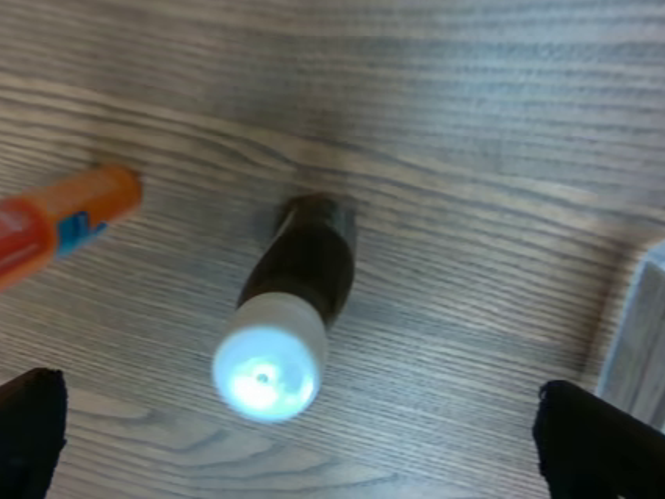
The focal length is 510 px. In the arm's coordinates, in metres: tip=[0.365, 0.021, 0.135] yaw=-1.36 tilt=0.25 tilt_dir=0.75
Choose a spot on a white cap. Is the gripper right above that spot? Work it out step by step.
White cap: pixel (271, 351)
Spot straight below the gripper: (316, 304)
Error right in the picture: about -0.010 m
Error up in the picture: about -0.007 m
Picture right, in the arm's axes = (cos(yaw), sin(yaw)) = (cos(-1.36), sin(-1.36)) = (0.209, -0.978)
Picture up, in the arm's axes = (-sin(yaw), cos(yaw)) = (0.978, 0.209)
Move = error right * picture right + error up * picture up = -0.010 * (0.209, -0.978) + (-0.007) * (0.978, 0.209) = (-0.009, 0.008) m
Target = tip + move = (0.365, 0.021) + (-0.009, 0.008) = (0.356, 0.029) m
Length of the move = sqrt((-0.009)^2 + 0.008^2) = 0.012 m
Lined up (within 0.02 m)? 0.012 < 0.02, so yes
